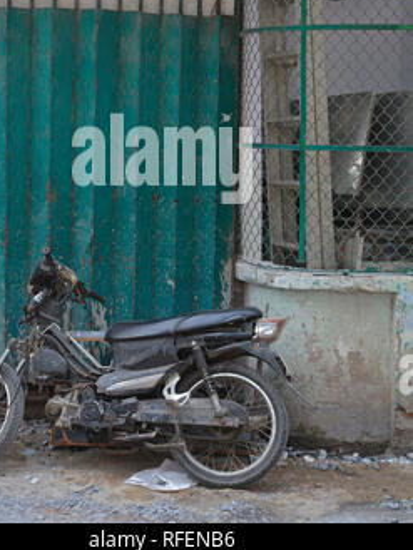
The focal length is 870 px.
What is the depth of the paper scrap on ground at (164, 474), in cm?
467.6
